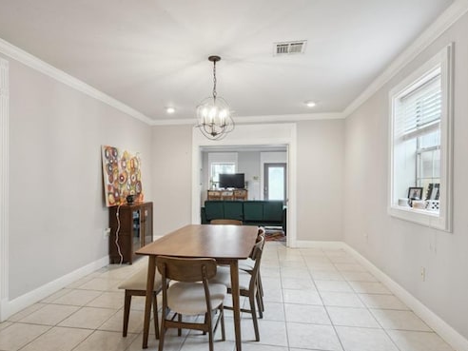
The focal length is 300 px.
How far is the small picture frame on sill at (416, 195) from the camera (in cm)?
314.4
